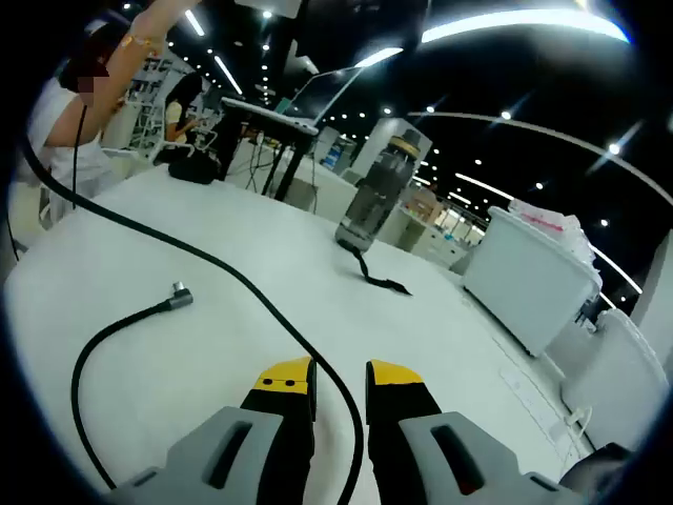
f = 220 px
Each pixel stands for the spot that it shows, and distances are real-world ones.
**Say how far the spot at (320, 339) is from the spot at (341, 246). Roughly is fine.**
about 0.25 m

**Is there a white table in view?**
yes

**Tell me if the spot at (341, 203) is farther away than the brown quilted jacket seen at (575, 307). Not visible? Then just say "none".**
none

